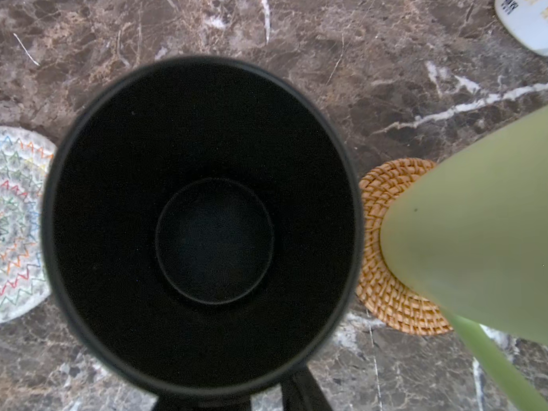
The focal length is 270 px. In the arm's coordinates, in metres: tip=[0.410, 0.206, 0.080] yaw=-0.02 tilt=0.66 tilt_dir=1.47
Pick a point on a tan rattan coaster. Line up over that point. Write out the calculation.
Tan rattan coaster: pixel (380, 207)
Spot straight below the gripper: (242, 365)
Error right in the image ≈ 0.094 m
Error up in the image ≈ 0.069 m
Image right, in the arm's axes = (cos(yaw), sin(yaw)) = (cos(-0.02), sin(-0.02)) = (1.000, -0.020)
Image up, in the arm's axes = (-sin(yaw), cos(yaw)) = (0.020, 1.000)
Move = error right · image right + error up · image up = 0.094 · (1.000, -0.020) + 0.069 · (0.020, 1.000) = (0.095, 0.067) m
Goal = tip + move = (0.410, 0.206) + (0.095, 0.067) = (0.505, 0.273) m
Distance to move = √(0.095² + 0.067²) = 0.116 m
Lined up before the move (within 0.02 m)? 0.116 ≥ 0.02, so no
